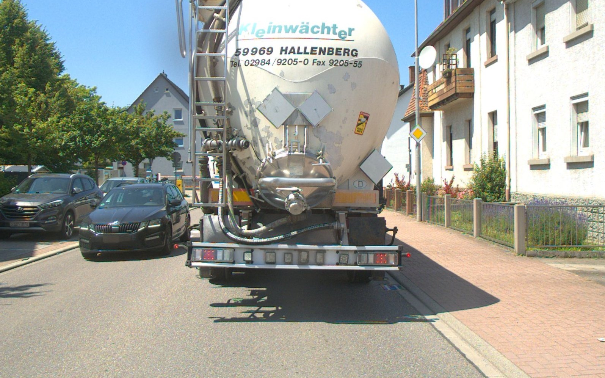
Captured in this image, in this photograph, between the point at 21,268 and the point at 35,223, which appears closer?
the point at 21,268

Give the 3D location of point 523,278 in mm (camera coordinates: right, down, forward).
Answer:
(3253, 1261, 9073)

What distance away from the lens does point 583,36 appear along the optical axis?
49.1 feet

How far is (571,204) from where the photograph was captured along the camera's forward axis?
12987mm

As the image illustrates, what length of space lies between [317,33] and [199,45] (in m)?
1.30

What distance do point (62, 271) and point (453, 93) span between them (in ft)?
55.9

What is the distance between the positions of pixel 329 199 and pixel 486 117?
54.1ft

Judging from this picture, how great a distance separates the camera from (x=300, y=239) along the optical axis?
6.92 meters

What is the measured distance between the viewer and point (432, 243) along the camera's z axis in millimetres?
13186

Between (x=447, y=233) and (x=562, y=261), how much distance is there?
434cm

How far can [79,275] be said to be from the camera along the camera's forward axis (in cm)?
1018

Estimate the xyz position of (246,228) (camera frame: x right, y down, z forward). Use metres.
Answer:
(-0.63, 0.42, 6.88)

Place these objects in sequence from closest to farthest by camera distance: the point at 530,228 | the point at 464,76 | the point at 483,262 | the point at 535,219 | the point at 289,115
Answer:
1. the point at 289,115
2. the point at 483,262
3. the point at 530,228
4. the point at 535,219
5. the point at 464,76

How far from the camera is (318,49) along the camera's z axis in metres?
6.60

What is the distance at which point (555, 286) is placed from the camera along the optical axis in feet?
27.5

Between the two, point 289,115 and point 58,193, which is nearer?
point 289,115

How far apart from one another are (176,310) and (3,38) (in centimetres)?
4090

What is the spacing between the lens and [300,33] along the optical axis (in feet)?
21.4

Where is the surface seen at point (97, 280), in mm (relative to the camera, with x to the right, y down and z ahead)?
(-3165, 1351, 9457)

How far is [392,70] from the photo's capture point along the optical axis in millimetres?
6835

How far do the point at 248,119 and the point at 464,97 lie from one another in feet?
59.8

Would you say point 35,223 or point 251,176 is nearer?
point 251,176

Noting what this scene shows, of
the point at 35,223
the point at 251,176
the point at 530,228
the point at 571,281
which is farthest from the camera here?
the point at 35,223
